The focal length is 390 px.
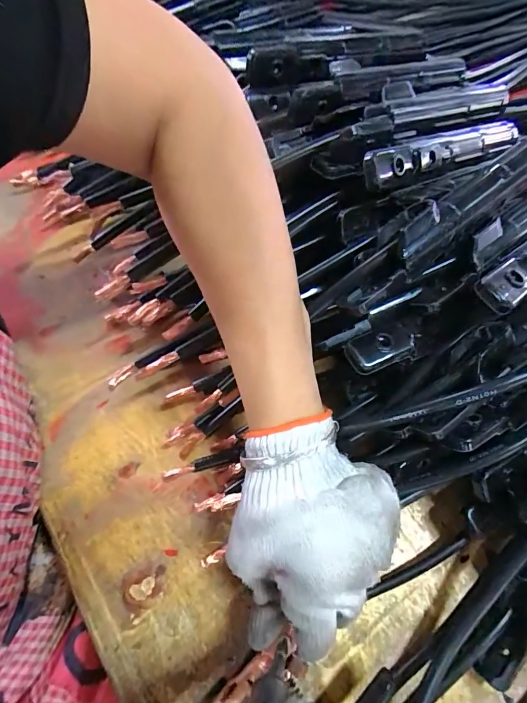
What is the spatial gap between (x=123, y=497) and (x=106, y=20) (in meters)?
0.283

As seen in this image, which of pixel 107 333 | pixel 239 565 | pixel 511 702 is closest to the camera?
pixel 239 565

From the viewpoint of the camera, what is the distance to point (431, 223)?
0.235 metres

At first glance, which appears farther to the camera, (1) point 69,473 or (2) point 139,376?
(2) point 139,376

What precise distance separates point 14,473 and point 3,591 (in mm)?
69

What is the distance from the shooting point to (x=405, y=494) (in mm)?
242

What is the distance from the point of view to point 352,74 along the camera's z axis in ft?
1.032

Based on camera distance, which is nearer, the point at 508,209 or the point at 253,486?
the point at 253,486

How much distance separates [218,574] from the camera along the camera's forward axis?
0.274m

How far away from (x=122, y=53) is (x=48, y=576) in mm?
343

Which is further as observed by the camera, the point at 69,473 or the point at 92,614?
the point at 69,473

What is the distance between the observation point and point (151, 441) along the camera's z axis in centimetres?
31.9

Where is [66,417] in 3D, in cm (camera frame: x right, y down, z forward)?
(-16.0, 5.5, 32.8)

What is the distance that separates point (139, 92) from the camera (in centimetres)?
19.3

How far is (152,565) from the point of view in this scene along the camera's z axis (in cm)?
27.7

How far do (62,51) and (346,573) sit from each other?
25.9 centimetres

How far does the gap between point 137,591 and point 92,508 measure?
69 mm

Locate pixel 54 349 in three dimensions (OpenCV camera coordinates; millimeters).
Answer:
(-184, 0, 359)

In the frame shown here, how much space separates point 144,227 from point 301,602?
0.327 meters

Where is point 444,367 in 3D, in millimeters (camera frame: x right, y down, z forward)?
(116, 11, 244)

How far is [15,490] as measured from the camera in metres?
0.235

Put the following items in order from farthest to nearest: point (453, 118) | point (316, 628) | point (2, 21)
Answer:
point (453, 118) > point (316, 628) > point (2, 21)

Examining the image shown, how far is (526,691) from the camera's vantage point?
0.241m
